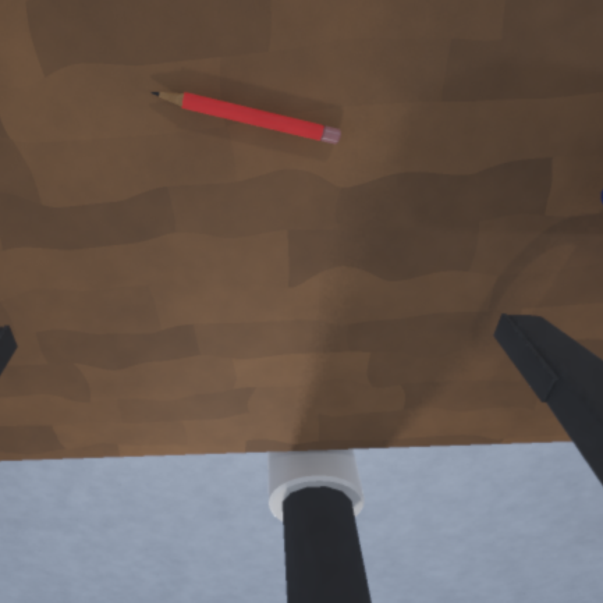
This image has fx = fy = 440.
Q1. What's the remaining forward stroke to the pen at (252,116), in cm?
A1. 17.1 centimeters

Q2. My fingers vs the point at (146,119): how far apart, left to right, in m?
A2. left 0.054 meters

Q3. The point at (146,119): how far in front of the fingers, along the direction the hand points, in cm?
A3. 18.1 centimeters

